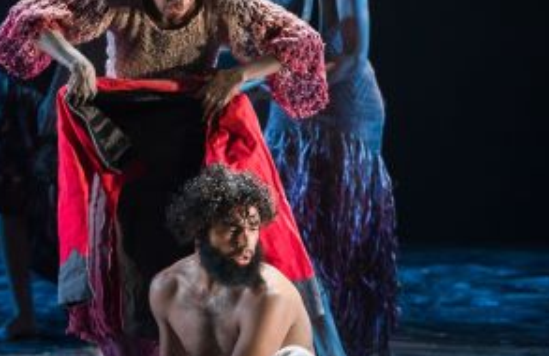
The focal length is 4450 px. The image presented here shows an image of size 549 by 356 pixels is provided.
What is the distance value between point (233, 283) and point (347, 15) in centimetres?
314

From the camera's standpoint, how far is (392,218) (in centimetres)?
1375

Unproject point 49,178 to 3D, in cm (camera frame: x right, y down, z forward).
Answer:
(-77, 0, 1517)

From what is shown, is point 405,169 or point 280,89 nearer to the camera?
point 280,89

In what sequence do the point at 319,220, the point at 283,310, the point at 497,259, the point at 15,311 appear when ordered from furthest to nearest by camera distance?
1. the point at 497,259
2. the point at 15,311
3. the point at 319,220
4. the point at 283,310

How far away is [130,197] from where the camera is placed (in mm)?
11341

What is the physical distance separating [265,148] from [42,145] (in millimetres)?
3791

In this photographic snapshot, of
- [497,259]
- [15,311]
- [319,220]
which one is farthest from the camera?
[497,259]

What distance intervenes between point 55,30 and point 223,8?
434mm

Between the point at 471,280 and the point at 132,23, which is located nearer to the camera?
the point at 132,23

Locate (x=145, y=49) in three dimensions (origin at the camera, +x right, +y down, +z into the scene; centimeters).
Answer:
(-33, -33, 1135)

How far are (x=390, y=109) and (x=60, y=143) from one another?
909 cm

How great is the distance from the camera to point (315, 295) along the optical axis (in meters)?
11.5

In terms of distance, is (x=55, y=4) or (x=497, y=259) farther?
(x=497, y=259)

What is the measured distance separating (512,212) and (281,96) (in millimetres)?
9086

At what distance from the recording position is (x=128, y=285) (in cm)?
1135

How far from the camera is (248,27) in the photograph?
37.4 ft

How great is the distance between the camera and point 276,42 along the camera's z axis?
11.4m

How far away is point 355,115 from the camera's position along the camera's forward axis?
13.6 metres

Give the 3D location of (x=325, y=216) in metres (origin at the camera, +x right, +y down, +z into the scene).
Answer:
(0.15, 0.12, 13.56)

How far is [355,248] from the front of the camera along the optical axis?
1364cm

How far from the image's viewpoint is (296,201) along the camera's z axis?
44.3 feet

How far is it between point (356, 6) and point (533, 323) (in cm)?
317
